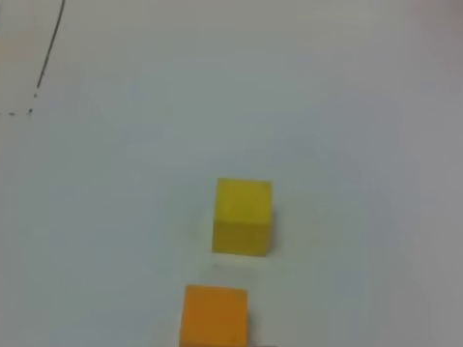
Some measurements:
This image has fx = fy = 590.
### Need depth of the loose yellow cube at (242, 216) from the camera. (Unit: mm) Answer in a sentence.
Looking through the camera, the loose yellow cube at (242, 216) is about 414 mm away.

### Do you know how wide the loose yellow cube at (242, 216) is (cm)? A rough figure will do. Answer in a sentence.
The loose yellow cube at (242, 216) has a width of 4 cm.

